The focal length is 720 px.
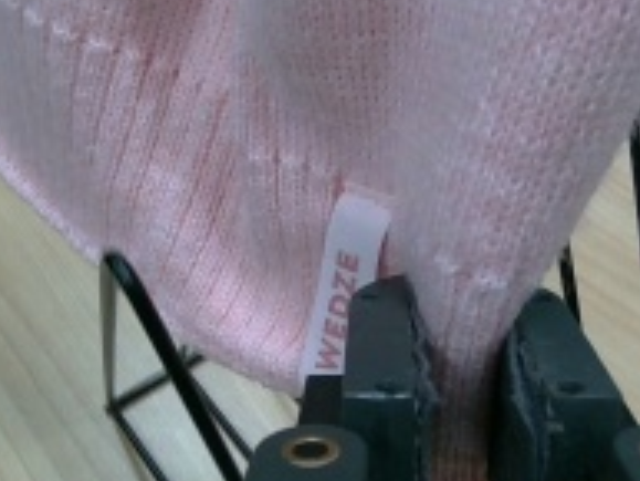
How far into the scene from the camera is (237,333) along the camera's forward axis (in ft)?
0.489

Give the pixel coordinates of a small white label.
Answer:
[333, 306]

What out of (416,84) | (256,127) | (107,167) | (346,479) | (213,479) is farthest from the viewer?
(213,479)

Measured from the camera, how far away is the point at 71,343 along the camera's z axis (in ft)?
1.058

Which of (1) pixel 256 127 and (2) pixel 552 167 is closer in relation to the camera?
(2) pixel 552 167

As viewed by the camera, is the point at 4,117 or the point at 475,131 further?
the point at 4,117

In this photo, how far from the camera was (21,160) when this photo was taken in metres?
0.162

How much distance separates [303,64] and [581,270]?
0.275m

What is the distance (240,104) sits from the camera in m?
0.123

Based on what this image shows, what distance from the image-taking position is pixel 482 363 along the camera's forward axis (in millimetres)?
90

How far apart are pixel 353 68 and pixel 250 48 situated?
0.065 ft

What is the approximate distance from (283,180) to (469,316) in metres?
0.047

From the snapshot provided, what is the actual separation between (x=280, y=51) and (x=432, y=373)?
0.050m

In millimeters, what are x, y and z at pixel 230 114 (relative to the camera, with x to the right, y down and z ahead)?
(-15, -21, 128)

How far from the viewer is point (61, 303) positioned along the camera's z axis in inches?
13.30

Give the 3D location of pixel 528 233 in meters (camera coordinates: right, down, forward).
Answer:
(0.024, -0.001, 0.082)

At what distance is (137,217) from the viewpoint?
147mm

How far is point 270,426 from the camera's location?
290 mm
